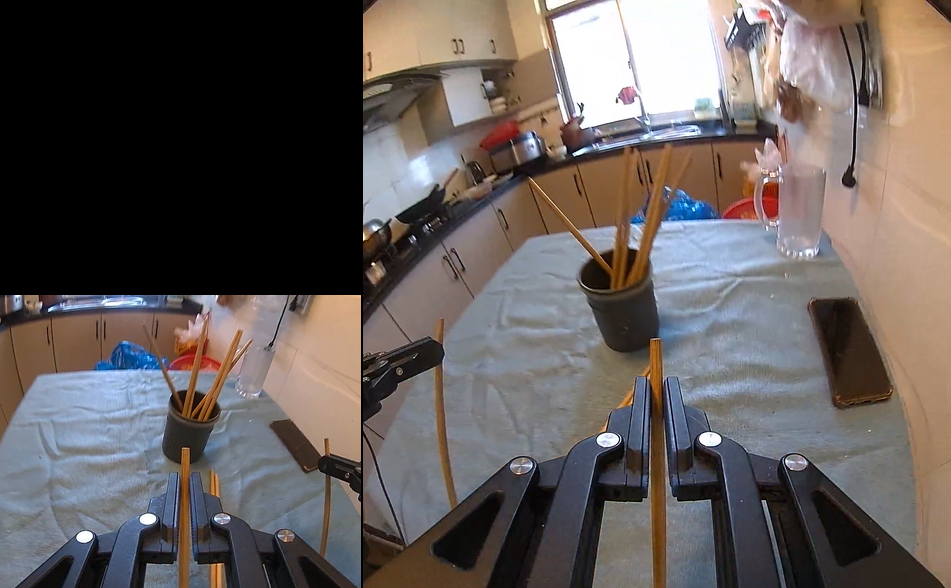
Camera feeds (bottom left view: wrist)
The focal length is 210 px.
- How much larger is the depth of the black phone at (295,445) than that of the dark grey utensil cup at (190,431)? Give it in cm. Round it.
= 13
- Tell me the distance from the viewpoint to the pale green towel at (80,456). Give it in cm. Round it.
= 32
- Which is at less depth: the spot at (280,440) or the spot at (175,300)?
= spot at (280,440)
